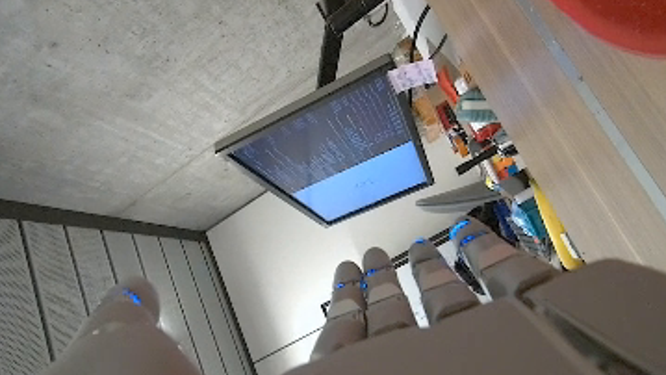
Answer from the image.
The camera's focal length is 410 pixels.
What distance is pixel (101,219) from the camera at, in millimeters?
Estimated at 1938mm.
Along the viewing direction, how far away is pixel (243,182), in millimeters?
About 2425mm.
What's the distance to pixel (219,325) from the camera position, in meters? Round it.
2.37m or so.
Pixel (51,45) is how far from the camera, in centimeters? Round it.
Maybe 114cm.
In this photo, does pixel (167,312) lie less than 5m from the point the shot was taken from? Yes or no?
Yes
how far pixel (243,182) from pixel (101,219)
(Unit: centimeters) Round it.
My estimate is 79cm.
